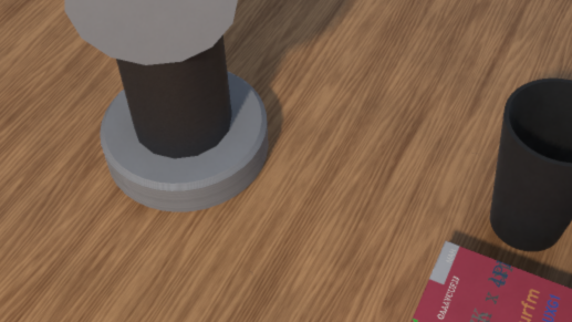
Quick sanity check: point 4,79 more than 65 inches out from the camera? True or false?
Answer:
false
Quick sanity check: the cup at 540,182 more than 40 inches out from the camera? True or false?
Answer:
false
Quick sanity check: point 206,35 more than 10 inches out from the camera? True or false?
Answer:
true
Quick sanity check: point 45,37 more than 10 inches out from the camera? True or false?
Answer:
true
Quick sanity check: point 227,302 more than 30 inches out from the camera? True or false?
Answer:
false
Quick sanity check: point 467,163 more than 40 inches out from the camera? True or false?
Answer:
false
